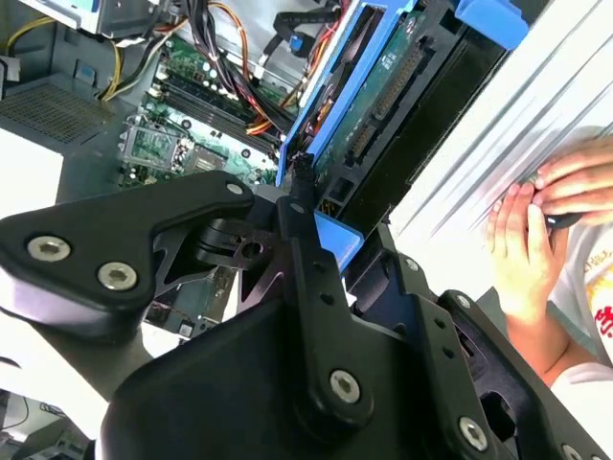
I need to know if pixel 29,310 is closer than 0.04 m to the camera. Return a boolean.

false

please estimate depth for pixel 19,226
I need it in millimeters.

around 65 mm

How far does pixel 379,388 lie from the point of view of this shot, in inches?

around 2.9 in

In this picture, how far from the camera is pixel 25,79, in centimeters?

around 37.7 cm

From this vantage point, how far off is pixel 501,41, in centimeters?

around 9.8 cm

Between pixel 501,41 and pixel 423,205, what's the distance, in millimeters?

around 414 mm

